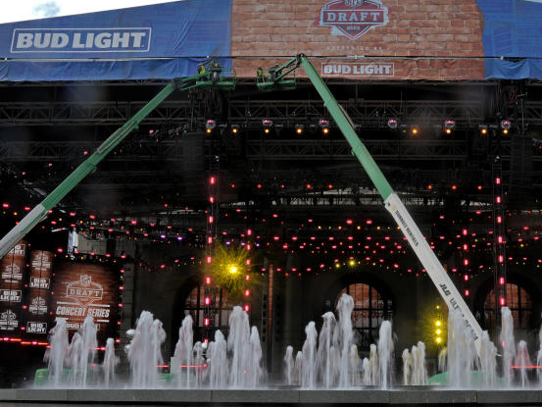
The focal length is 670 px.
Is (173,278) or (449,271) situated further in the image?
(173,278)

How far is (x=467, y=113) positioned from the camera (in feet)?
61.5

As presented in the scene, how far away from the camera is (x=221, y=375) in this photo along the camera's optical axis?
1792 centimetres

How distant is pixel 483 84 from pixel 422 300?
12610 millimetres

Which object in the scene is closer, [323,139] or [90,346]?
[323,139]

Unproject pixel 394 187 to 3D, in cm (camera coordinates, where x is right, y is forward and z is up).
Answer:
(423, 2260, 54)

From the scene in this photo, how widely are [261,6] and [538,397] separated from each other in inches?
490

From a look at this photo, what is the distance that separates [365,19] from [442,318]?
14.6m

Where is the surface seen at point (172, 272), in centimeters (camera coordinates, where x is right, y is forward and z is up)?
(-433, 3034, -309)

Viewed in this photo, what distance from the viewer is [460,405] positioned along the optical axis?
9.39 m

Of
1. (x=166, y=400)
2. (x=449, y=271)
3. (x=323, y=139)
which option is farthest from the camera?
(x=449, y=271)

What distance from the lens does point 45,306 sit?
2512 cm

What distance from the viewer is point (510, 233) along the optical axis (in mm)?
25445

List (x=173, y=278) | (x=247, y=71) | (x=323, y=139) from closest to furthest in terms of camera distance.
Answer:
(x=247, y=71) < (x=323, y=139) < (x=173, y=278)

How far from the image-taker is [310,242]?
2637 centimetres

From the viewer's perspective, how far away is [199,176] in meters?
23.5

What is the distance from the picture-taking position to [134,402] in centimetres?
1064

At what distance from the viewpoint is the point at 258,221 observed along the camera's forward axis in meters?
24.7

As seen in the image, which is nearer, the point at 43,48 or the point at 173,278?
the point at 43,48

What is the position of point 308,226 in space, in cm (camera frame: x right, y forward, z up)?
(141, 2493, -85)

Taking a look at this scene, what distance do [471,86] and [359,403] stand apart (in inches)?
458

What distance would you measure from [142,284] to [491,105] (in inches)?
702

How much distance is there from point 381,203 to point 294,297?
18.4 ft
